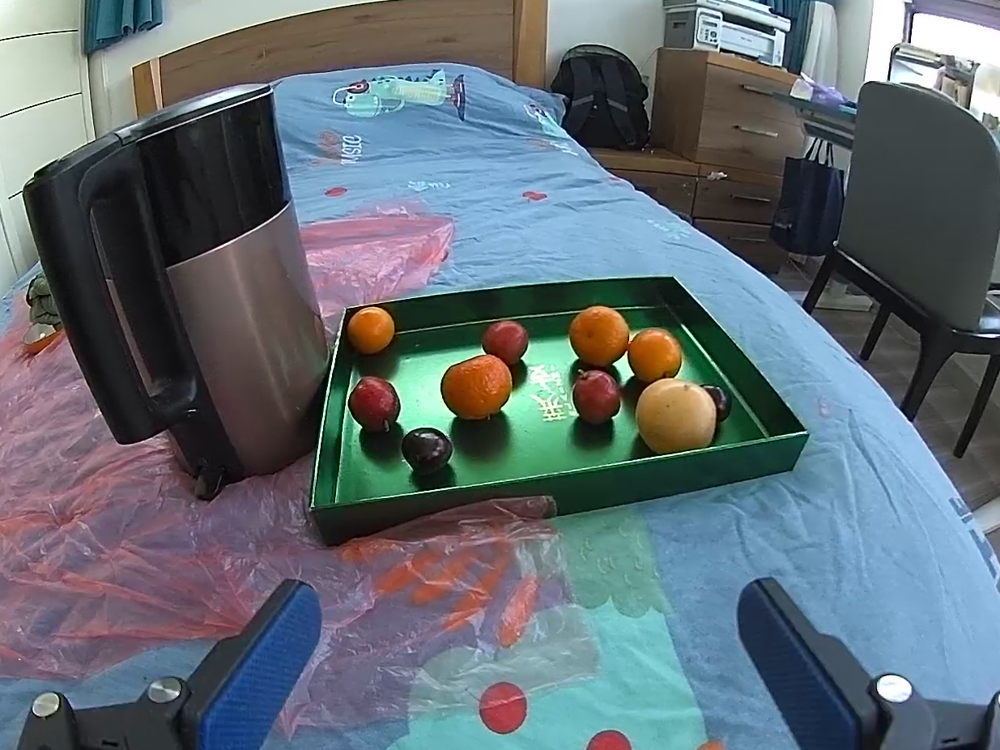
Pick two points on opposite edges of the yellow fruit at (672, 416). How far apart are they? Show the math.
Real size ~ 5.0 cm
Edge pixels: (636, 416), (716, 416)
Size in the image = 716 - 636 = 80 px
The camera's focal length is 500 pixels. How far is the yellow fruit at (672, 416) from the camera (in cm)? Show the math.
Distance from the camera = focal length * real size / size in the image = 500 * 5.0 / 80 = 31.2 cm
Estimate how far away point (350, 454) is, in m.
0.308
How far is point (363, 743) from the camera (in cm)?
17.3
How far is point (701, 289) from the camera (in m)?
0.479
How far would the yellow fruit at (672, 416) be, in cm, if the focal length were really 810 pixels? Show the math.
Distance from the camera = focal length * real size / size in the image = 810 * 5.0 / 80 = 50.6 cm
